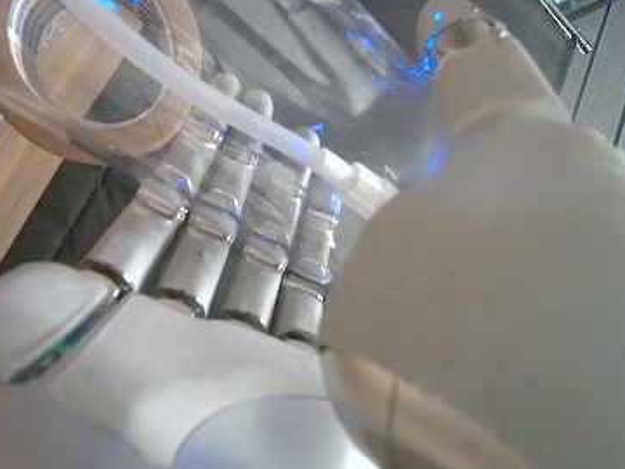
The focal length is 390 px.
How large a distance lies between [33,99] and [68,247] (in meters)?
0.37

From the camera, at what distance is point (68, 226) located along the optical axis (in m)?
0.49

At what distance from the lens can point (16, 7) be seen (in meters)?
0.17

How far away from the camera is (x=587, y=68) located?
2.00 m

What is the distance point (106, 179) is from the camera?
515 millimetres

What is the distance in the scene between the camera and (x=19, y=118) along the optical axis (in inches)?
7.16

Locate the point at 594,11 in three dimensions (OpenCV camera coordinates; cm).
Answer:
(140.2, -104.2, 213.1)

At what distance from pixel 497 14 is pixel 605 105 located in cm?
122.8

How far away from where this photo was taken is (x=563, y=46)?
1.07 m

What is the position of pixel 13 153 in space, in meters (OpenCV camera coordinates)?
(-0.263, -0.065, 0.310)

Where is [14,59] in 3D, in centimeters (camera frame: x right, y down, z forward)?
(-14.7, -8.0, 17.4)

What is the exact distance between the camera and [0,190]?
0.33 meters

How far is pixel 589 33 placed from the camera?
210.2 cm

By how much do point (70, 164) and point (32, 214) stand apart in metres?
0.08

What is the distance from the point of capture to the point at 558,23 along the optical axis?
3.475 ft
